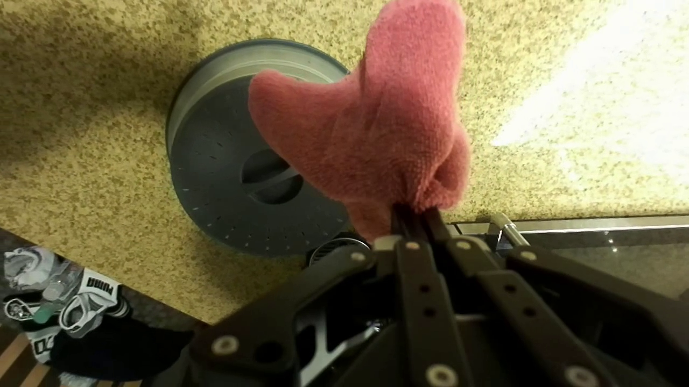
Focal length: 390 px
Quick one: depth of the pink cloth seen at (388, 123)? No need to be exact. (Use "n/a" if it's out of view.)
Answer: 154 mm
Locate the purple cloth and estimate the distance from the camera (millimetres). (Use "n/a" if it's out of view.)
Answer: n/a
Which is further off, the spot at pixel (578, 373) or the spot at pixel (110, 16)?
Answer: the spot at pixel (110, 16)
